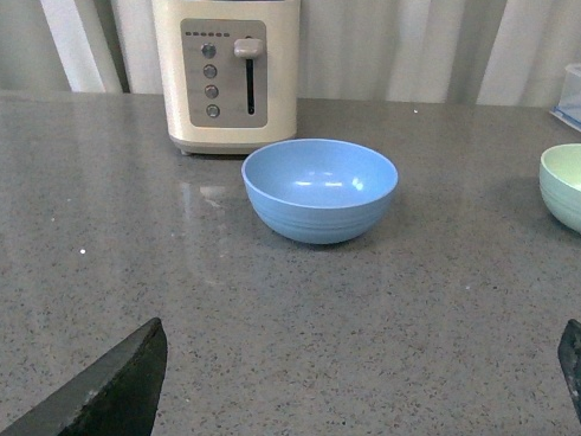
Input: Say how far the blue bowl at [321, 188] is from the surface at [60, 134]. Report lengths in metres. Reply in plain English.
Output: A straight line from the blue bowl at [321, 188] to the surface at [60, 134] would be 0.370 meters long.
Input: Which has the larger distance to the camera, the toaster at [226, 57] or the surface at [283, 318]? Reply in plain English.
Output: Of the toaster at [226, 57] and the surface at [283, 318], the one sitting further away is the toaster at [226, 57].
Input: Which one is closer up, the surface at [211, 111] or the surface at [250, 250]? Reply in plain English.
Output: Between the surface at [211, 111] and the surface at [250, 250], the lens is nearest to the surface at [250, 250].
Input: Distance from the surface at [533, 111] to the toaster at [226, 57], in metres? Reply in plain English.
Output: The Euclidean distance from the toaster at [226, 57] to the surface at [533, 111] measures 0.531 meters.
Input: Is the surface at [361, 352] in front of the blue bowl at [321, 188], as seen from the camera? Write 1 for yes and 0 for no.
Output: 1
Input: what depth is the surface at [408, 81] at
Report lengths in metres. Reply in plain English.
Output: The surface at [408, 81] sits 0.763 meters from the camera.
